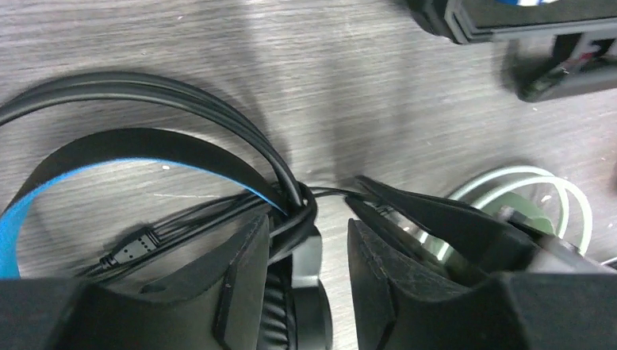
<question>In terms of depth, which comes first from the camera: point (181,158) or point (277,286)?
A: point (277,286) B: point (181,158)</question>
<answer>B</answer>
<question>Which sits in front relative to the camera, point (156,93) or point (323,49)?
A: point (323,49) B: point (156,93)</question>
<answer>B</answer>
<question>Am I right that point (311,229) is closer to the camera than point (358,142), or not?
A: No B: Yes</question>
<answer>B</answer>
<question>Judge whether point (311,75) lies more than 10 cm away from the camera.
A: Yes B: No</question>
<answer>A</answer>
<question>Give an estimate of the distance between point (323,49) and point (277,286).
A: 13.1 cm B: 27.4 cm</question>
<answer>A</answer>
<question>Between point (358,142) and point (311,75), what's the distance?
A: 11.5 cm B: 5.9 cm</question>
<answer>B</answer>
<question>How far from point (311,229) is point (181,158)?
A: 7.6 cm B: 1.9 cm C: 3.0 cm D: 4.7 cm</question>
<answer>A</answer>
